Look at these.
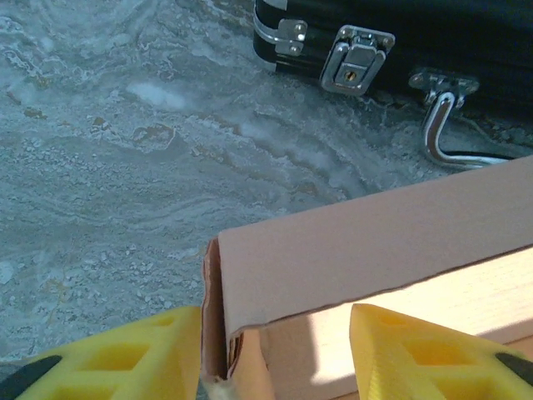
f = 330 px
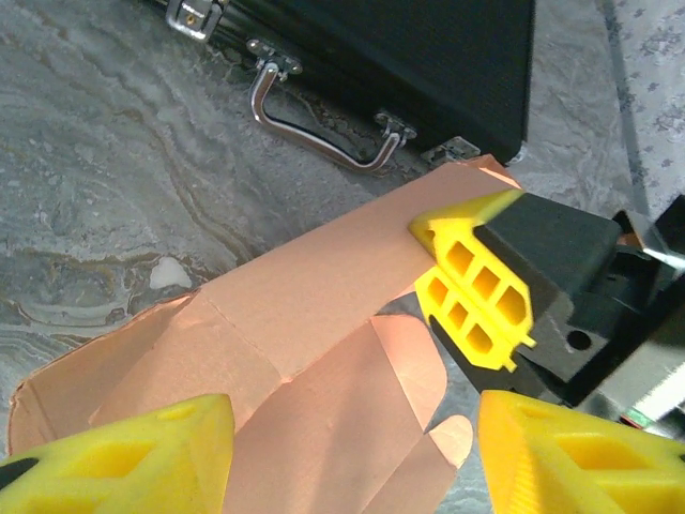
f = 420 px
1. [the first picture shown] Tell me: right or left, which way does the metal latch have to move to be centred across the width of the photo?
Left.
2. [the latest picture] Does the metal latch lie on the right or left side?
Left.
